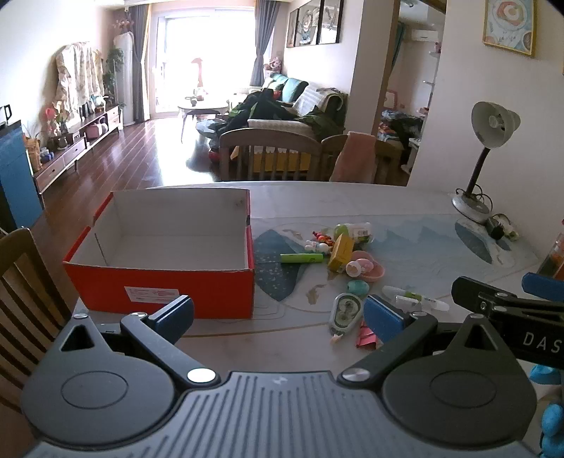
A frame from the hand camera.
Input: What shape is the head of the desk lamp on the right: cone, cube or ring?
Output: Cone
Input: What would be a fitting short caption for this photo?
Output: A robot gripper faces a tabletop of small items in a bright home.
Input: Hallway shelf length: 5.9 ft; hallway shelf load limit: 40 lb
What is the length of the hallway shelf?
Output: The hallway shelf is 5.9 ft long.
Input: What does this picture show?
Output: A black robot gripper reaches over a table holding an open red box with a pale inside, a cluster of small colourful objects and a desk lamp, with a living room behind.
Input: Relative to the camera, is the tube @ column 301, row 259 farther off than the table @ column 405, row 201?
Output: No
